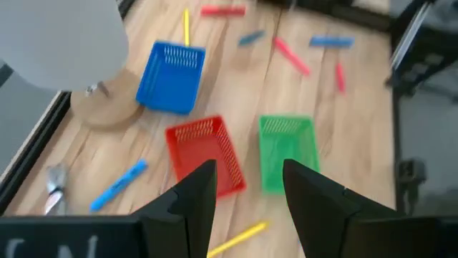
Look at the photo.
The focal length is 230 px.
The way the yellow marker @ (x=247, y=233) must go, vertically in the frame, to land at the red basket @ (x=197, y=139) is up.
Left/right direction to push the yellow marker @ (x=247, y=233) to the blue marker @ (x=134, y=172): left.
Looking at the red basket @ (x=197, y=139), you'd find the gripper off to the right in this shot.
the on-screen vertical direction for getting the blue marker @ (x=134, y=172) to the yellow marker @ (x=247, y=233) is down
